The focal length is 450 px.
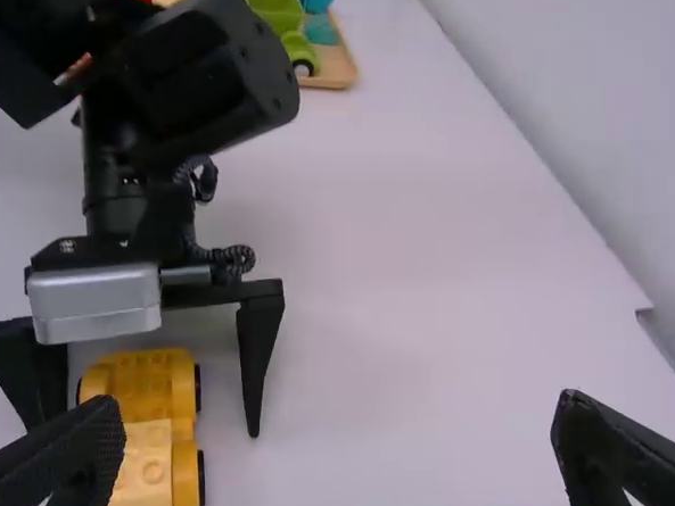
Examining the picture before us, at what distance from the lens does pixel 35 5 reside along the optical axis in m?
0.182

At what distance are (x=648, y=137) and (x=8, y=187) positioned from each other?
0.558 m

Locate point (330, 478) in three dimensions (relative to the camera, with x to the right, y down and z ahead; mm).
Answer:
(-4, 128, 252)

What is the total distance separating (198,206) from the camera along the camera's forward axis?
35.6 cm

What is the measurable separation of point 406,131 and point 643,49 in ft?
0.782

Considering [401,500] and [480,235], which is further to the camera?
[480,235]

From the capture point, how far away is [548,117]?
1.788ft

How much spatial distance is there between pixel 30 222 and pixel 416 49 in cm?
53.2

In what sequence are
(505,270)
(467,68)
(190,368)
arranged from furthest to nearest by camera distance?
(467,68)
(505,270)
(190,368)

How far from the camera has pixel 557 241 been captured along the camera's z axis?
433 mm

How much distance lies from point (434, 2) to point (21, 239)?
0.743 meters

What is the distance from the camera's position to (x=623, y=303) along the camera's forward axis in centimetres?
40.0

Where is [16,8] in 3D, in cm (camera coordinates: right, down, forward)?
(-13.1, -10.0, 18.0)

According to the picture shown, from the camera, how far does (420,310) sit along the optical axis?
0.342 m

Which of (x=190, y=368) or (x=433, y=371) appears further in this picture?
(x=433, y=371)

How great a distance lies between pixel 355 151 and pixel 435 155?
0.091m

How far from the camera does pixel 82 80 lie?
0.655 ft

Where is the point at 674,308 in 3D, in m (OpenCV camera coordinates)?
(0.310, 0.051, 0.409)

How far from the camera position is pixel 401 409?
0.287 metres

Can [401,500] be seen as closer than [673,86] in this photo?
Yes

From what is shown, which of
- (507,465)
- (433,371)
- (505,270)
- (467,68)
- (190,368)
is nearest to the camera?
(190,368)

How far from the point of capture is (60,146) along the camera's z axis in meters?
0.364

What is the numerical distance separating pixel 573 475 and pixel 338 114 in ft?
1.458
